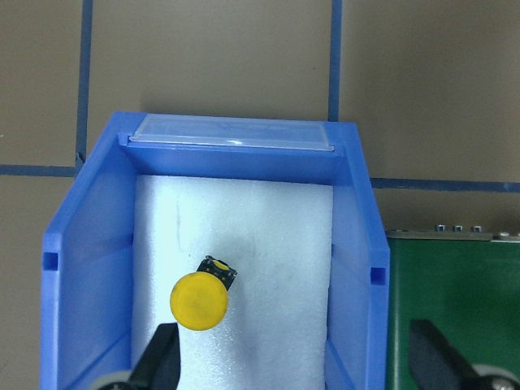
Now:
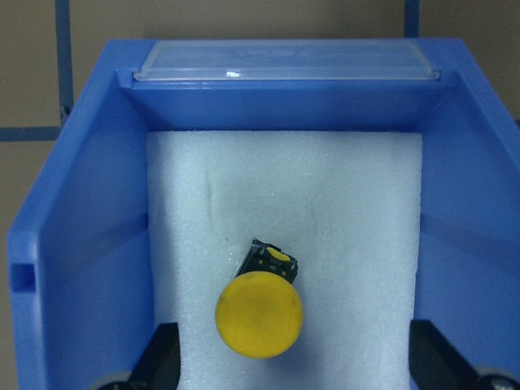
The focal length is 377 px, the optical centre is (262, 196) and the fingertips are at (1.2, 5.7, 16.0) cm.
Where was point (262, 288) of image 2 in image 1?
[201, 282]
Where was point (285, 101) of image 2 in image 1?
[233, 160]
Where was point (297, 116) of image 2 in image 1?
[243, 170]
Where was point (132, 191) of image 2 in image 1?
[123, 216]
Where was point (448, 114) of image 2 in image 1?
[342, 174]
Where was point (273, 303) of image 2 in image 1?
[208, 292]
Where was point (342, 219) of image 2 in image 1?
[274, 245]
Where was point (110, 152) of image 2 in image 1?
[110, 189]
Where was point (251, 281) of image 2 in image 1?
[194, 277]
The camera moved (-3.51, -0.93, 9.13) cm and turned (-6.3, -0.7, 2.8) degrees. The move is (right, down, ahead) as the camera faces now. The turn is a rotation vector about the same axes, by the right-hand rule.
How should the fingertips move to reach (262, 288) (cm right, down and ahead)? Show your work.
In image 1: (201, 282)
Lens distortion: small
Without the rotation = (201, 282) rotated by (6.3, 0.7, -2.8) degrees = (210, 242)
Disparity in x = 210 - 262 = -52 px
Pixels from centre = 210 - 262 = -52 px
Depth = (focal length × move right - pixels from centre × move ahead) / disparity = (377 × (-3.51) - (-52) × 9.13) / (-52) = (-1323.27 - (-474.76)) / (-52) = -848.51 / (-52) = 16.3 cm
Right of the camera = (x - centre x) × depth / focal length = (262 - 262) × 16.3 / 377 = 0.0 cm
Down from the camera = (y - centre y) × depth / focal length = (288 - 196) × 16.3 / 377 = 4.0 cm
From the fingertips = (right, down, depth) - fingertips = (0.0, 4.0, 16.3) - (1.2, 5.7, 16.0) = (-1.2, -1.7, 0.3) cm
Is that point where the fingertips would close? maybe
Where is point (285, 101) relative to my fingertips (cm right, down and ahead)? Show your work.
In image 1: (233, 160)
Lens distortion: small
Without the rotation = (233, 160) rotated by (6.3, 0.7, -2.8) degrees = (234, 119)
Disparity in x = 234 - 285 = -51 px
Pixels from centre = 234 - 262 = -28 px
Depth = (focal length × move right - pixels from centre × move ahead) / disparity = (377 × (-3.51) - (-28) × 9.13) / (-51) = (-1323.27 - (-255.64)) / (-51) = -1067.63 / (-51) = 20.9 cm
Right of the camera = (x - centre x) × depth / focal length = (285 - 262) × 20.9 / 377 = 1.3 cm
Down from the camera = (y - centre y) × depth / focal length = (101 - 196) × 20.9 / 377 = -5.3 cm
From the fingertips = (right, down, depth) - fingertips = (1.3, -5.3, 20.9) - (1.2, 5.7, 16.0) = (0.1, -11.0, 4.9) cm
Is that point where the fingertips would close? no
